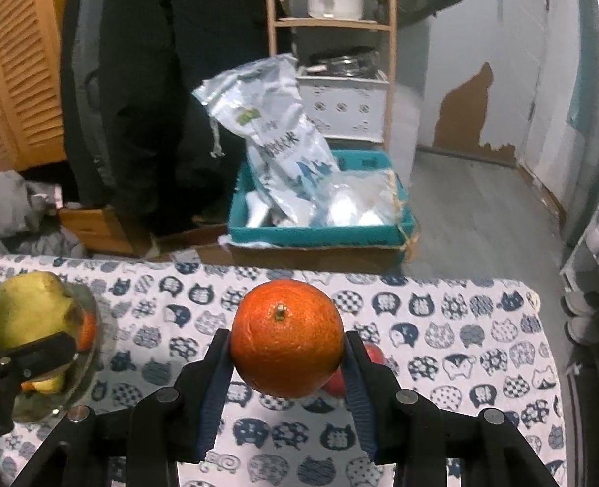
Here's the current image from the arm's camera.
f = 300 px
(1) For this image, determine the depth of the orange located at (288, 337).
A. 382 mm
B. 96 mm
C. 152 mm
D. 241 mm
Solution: B
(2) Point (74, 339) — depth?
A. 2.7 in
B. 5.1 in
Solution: B
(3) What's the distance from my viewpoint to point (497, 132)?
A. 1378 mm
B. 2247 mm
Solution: A
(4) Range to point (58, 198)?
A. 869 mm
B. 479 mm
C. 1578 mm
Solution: A
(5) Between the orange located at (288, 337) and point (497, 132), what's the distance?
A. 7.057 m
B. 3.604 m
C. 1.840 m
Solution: C
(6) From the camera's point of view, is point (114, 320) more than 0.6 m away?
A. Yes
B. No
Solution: B
